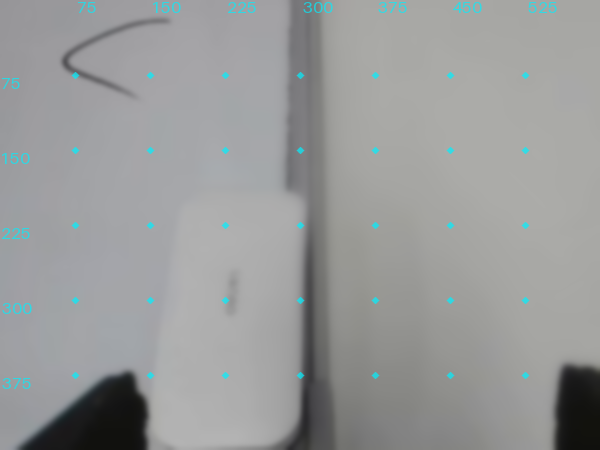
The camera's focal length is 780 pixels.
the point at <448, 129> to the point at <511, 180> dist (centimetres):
4.9
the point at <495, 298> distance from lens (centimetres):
36.8
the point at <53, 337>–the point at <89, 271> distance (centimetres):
3.8
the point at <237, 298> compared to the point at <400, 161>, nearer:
point at <237, 298>
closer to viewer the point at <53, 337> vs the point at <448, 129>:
point at <53, 337>
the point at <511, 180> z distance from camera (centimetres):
41.1
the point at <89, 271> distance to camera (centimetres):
38.7
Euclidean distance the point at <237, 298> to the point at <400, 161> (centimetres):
13.3
